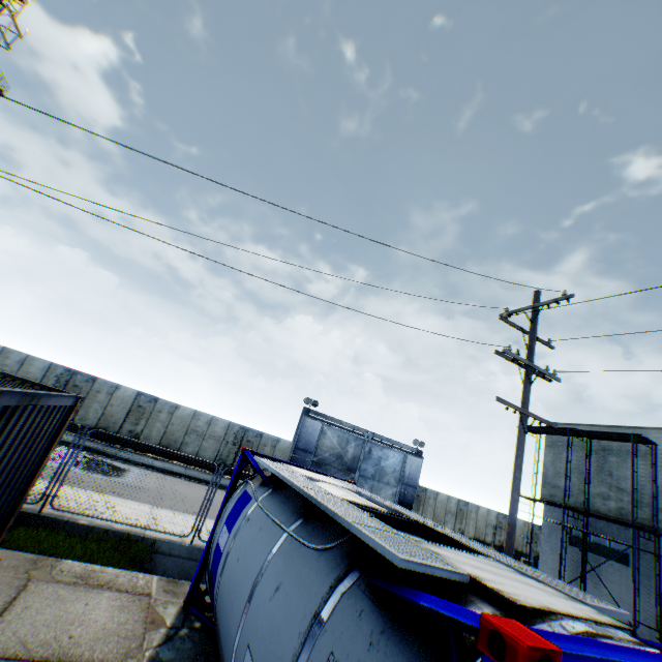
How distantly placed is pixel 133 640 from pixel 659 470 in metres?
23.5

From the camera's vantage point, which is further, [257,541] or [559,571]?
[559,571]

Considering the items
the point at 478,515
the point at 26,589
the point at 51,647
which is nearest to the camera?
the point at 51,647

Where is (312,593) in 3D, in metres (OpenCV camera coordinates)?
(-0.17, 2.42, 3.06)

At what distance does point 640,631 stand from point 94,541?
76.7 ft

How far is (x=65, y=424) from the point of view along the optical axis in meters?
6.40

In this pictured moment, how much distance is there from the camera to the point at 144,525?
9039 millimetres

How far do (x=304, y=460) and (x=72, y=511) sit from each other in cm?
1733

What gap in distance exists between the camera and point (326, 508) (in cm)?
338

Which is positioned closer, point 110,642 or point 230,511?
point 110,642

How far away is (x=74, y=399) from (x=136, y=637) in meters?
4.12

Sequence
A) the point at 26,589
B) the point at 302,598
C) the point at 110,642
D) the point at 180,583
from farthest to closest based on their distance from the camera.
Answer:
1. the point at 180,583
2. the point at 26,589
3. the point at 110,642
4. the point at 302,598

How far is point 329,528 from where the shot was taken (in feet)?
12.6

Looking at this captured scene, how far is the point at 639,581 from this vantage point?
16.2 metres

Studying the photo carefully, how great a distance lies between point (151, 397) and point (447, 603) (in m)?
23.2

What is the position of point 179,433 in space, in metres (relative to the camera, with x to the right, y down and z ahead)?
(-9.89, 6.71, 21.59)

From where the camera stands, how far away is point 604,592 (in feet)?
56.3

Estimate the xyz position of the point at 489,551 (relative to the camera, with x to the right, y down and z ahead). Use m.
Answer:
(1.97, 2.74, 4.11)

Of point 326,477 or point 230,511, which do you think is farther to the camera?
point 326,477

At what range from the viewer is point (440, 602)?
190cm

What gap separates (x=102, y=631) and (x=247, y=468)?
61.0 ft

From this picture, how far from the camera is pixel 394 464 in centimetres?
2744

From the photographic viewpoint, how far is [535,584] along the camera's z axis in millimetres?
2959
